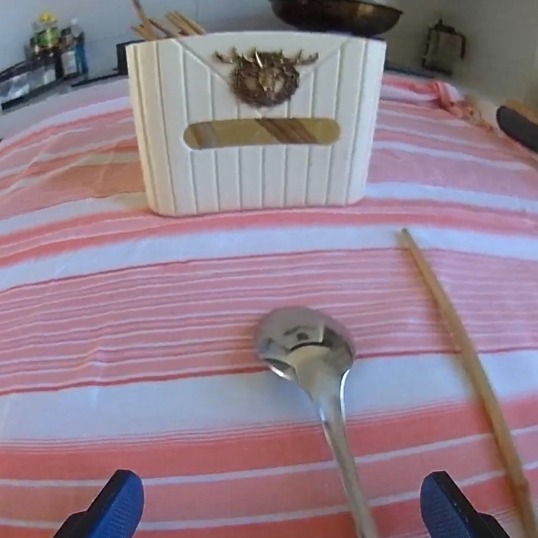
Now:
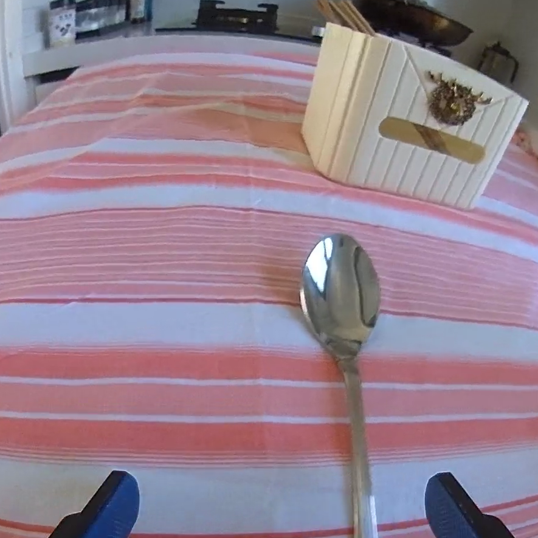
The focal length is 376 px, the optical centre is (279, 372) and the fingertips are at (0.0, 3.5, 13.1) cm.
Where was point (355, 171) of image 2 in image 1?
[180, 198]
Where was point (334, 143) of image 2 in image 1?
[149, 172]
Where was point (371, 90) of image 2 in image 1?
[157, 100]
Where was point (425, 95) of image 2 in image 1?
[224, 82]
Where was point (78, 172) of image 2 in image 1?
out of view
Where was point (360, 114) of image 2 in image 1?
[157, 132]
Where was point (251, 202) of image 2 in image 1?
[55, 272]
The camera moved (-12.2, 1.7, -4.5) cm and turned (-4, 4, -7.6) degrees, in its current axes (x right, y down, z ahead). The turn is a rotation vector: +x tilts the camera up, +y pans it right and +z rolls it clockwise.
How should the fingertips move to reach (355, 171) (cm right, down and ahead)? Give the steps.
Match in image 1: (180, 198)
Lens distortion: too large to triangulate
Depth ≈ 25.5 cm
Right of the camera ≈ 5.8 cm
Down from the camera ≈ -15.5 cm
Offset = (right, down, depth) − fingertips = (5.8, -15.5, 25.5) − (0.0, 3.5, 13.1) = (5.8, -19.0, 12.4) cm
Between the fingers? no
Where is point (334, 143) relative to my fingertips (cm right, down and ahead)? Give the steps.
Match in image 1: (149, 172)
Lens distortion: too large to triangulate
Depth ≈ 24.3 cm
Right of the camera ≈ 4.1 cm
Down from the camera ≈ -17.3 cm
Offset = (right, down, depth) − fingertips = (4.1, -17.3, 24.3) − (0.0, 3.5, 13.1) = (4.1, -20.8, 11.2) cm
Between the fingers? no
